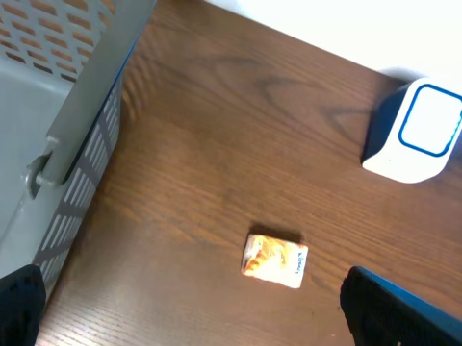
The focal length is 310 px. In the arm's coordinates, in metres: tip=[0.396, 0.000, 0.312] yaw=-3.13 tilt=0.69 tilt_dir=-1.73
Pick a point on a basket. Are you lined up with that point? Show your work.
Basket: pixel (1, 85)
Going straight down, the gripper lands at: (154, 253)
Offset right in the picture ≈ -0.210 m
Offset up in the picture ≈ 0.212 m
Picture right, in the arm's axes = (cos(yaw), sin(yaw)) = (cos(-3.13), sin(-3.13)) = (-1.000, -0.012)
Picture up, in the arm's axes = (-sin(yaw), cos(yaw)) = (0.012, -1.000)
Move = offset right * picture right + offset up * picture up = -0.210 * (-1.000, -0.012) + 0.212 * (0.012, -1.000) = (0.213, -0.209) m
Goal = tip + move = (0.396, 0.000) + (0.213, -0.209) = (0.609, -0.209) m
Length of the move = sqrt(0.213^2 + (-0.209)^2) = 0.298 m
Lined up (within 0.02 m)? 0.298 >= 0.02, so no
